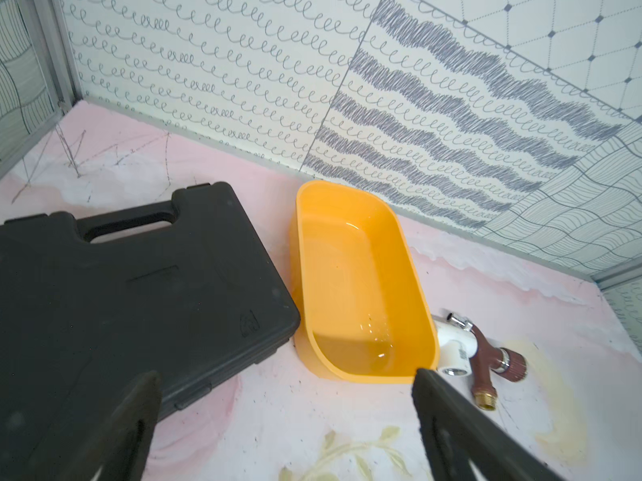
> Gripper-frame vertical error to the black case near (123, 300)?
The up/down move of the end effector in its own frame that lines it up with the black case near (123, 300) is 0.057 m down.
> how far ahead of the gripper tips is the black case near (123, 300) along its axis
The approach-axis offset between the TCP and the black case is 0.112 m.
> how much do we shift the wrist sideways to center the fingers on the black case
In the left-right direction, the black case is displaced from the claw by 0.133 m to the left.
